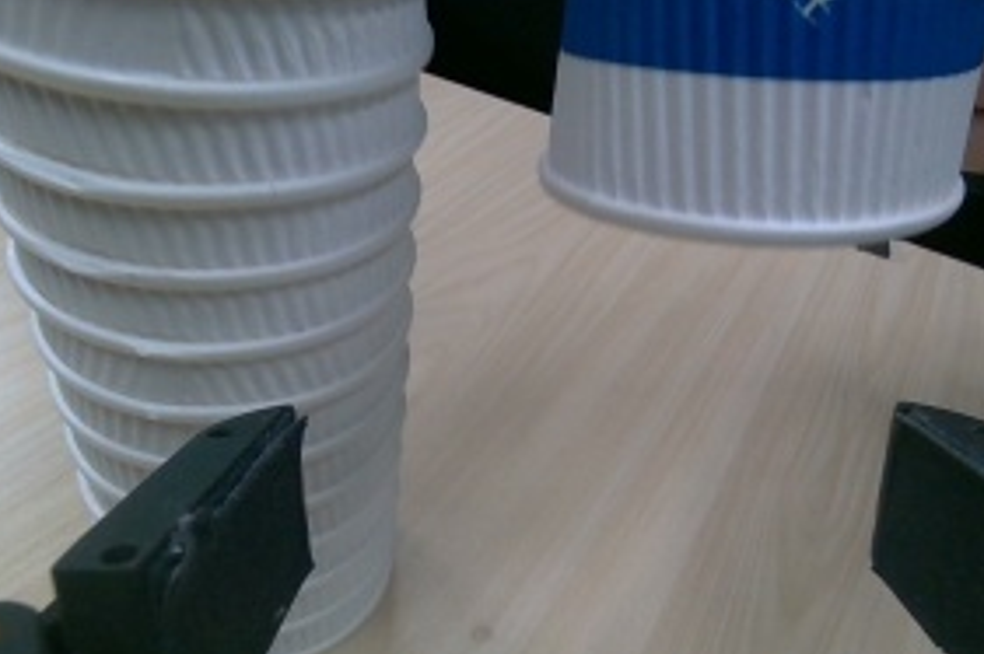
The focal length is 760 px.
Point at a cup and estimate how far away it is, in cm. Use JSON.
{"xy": [761, 96], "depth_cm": 11.0}
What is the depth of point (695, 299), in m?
0.389
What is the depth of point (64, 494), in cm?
23.4
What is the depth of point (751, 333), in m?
0.372
